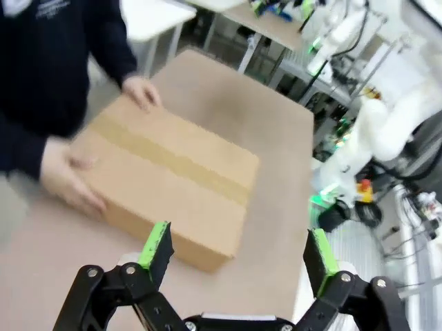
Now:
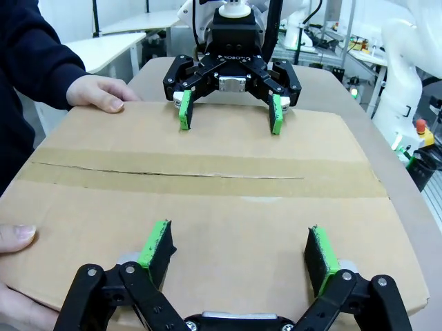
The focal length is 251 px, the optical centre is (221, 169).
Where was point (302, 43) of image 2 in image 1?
[322, 73]
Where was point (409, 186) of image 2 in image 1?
[301, 217]
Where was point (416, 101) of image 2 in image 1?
[360, 166]
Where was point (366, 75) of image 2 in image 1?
hidden
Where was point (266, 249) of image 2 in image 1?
[180, 200]
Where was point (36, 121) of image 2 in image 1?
hidden
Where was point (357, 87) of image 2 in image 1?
hidden
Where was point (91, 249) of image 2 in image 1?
[120, 176]
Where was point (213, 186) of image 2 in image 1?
[174, 169]
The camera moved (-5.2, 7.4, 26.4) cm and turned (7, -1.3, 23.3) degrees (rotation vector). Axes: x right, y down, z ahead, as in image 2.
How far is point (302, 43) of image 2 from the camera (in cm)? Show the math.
In image 1: (322, 73)
Lens distortion: too large to triangulate
Depth ~ 143.7 cm
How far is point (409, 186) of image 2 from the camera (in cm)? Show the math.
In image 1: (301, 217)
Lens distortion: too large to triangulate
Depth ~ 34.6 cm
